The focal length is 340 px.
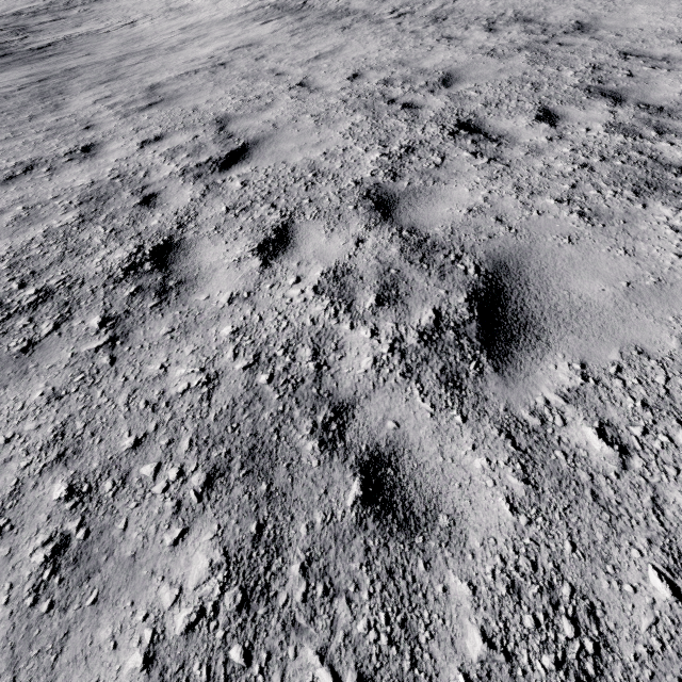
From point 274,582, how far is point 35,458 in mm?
1465

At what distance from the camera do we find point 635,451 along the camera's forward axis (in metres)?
1.59

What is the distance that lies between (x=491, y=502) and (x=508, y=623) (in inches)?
16.4

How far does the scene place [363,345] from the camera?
219cm

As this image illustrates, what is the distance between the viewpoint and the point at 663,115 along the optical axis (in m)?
4.12

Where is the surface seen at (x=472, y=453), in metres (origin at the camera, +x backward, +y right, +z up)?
(-1.66, 0.64, -0.55)

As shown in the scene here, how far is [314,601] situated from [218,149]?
540 centimetres

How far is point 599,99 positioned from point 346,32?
8468 millimetres

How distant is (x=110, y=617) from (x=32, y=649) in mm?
272

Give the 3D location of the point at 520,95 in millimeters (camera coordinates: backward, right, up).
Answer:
(-5074, 2672, 3655)

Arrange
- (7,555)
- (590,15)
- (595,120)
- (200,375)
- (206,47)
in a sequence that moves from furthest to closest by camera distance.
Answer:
(206,47) > (590,15) > (595,120) > (200,375) > (7,555)

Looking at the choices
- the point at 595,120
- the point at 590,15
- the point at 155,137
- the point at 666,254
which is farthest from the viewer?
the point at 590,15

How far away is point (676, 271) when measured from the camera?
236 centimetres

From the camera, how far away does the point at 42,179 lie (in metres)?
4.66

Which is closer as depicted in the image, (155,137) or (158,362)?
(158,362)

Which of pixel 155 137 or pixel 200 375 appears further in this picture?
pixel 155 137

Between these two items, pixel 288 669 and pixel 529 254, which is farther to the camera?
pixel 529 254

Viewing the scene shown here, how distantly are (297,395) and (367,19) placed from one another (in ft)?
45.7

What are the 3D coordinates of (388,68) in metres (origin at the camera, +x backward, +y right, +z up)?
(-6.93, 0.96, 5.53)

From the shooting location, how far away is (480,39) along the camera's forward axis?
7594 millimetres

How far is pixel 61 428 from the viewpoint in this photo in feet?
6.33

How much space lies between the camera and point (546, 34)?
7316 mm

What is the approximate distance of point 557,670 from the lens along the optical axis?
1147mm
